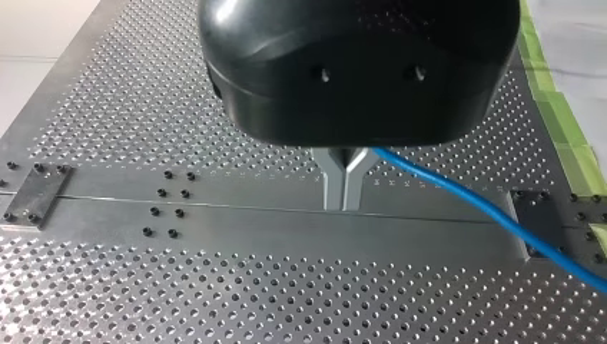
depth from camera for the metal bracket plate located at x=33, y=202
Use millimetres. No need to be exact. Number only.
541
